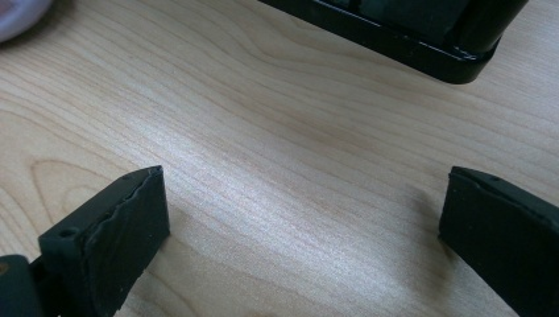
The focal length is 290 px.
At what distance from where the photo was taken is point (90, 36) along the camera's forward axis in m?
0.14

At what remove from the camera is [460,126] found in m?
0.12

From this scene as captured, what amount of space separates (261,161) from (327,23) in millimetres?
78

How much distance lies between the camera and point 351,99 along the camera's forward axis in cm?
12.1

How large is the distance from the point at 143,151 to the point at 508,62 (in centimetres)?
16.4

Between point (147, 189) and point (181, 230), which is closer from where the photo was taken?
point (147, 189)

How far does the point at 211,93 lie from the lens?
0.12 m

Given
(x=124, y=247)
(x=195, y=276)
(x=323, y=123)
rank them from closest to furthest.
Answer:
(x=124, y=247) < (x=195, y=276) < (x=323, y=123)

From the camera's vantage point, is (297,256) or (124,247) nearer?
(124,247)

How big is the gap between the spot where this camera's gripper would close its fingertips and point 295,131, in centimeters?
1.7

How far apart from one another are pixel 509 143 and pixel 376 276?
76 mm

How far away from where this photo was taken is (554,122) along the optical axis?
0.12 metres

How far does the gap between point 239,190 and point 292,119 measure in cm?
3.6

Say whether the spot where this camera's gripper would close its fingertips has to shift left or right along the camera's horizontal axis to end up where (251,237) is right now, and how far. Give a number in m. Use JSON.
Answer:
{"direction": "left", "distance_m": 0.018}

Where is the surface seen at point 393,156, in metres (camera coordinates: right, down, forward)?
(0.043, -0.001, 0.109)

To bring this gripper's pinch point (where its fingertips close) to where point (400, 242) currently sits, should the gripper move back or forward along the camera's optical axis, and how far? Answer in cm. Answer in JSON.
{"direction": "back", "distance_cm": 1.8}

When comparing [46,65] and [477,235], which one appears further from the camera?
[46,65]

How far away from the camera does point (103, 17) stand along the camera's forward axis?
0.474 feet

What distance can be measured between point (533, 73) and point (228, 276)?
0.506 ft

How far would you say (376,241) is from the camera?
3.73 inches

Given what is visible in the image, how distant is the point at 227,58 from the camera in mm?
131

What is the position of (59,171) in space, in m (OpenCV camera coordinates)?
(-0.083, 0.005, 0.107)

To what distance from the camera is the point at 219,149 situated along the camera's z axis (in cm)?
11.0

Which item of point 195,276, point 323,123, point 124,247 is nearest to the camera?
point 124,247

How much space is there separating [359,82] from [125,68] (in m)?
0.10

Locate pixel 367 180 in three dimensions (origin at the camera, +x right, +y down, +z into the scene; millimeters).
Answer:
(32, 8, 104)

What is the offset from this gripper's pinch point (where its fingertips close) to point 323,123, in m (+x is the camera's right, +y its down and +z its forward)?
(0.009, -0.020, 0.003)
